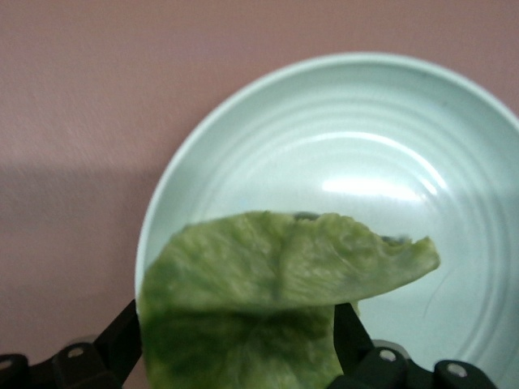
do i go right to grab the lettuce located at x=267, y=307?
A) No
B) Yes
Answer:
B)
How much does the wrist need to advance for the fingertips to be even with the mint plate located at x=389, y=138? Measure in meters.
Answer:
0.006m
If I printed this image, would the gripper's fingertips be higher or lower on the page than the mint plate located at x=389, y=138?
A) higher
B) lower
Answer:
B)
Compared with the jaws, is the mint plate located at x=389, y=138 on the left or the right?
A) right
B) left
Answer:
A)
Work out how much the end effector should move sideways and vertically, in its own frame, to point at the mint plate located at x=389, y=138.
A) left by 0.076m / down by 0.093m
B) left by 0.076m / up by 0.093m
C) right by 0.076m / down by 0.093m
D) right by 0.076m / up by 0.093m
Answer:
D)
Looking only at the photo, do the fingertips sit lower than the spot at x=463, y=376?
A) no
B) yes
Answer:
A)
